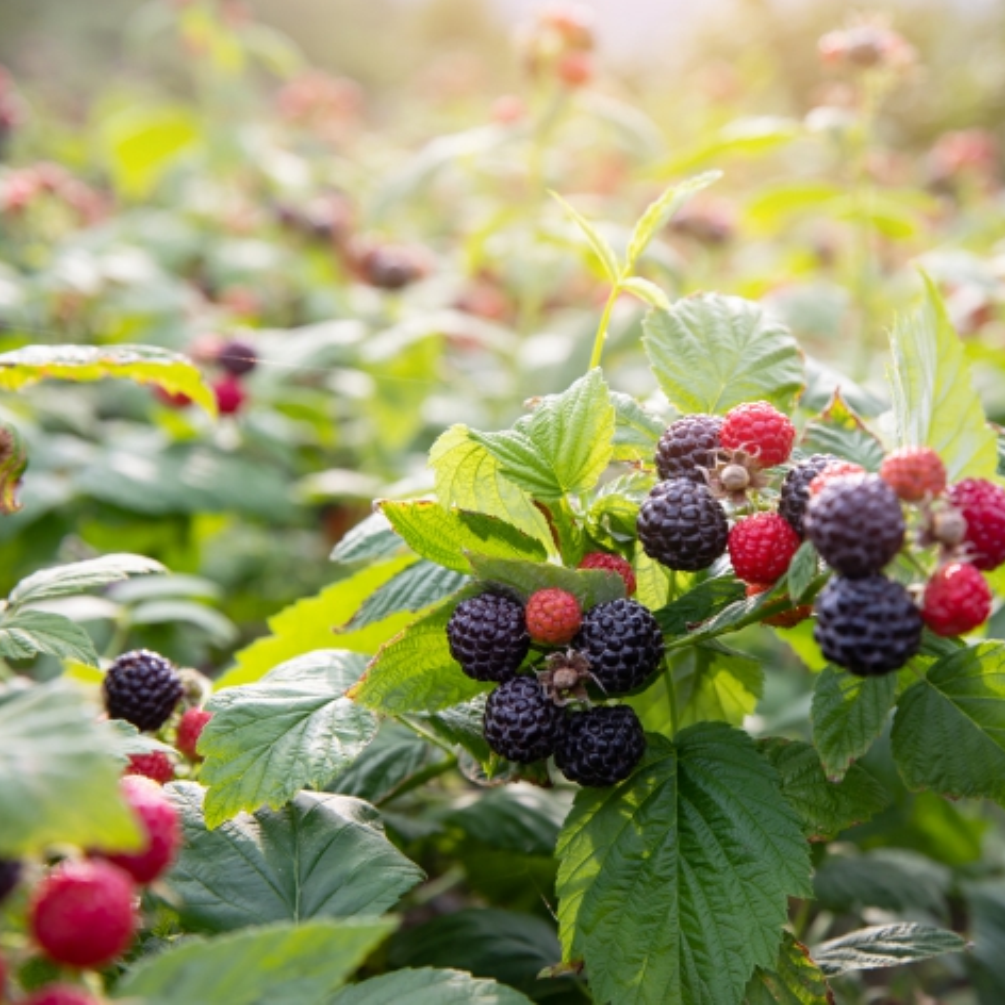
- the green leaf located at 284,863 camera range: 0.281 meters
